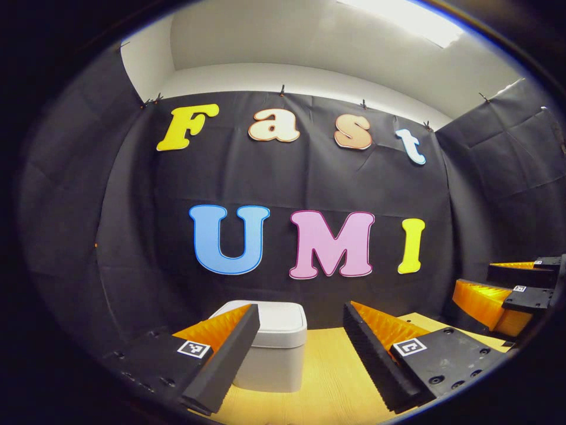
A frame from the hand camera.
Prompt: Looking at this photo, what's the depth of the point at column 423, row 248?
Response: 747 millimetres

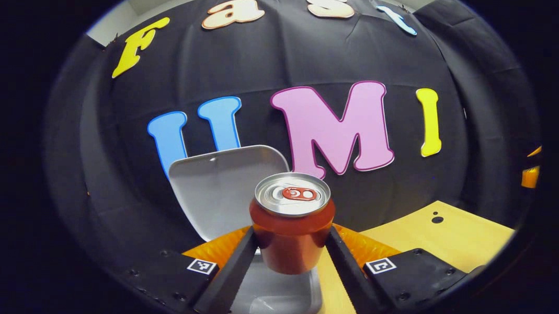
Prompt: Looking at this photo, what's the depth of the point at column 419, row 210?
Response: 539 millimetres

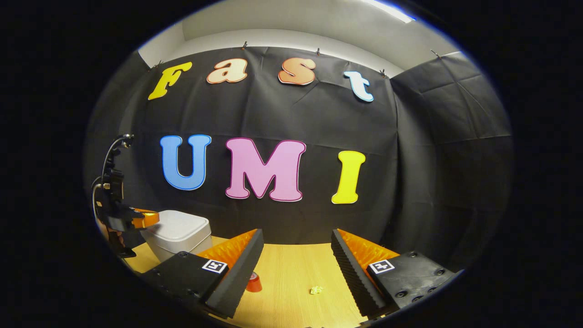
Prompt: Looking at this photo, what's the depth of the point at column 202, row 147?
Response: 574 millimetres

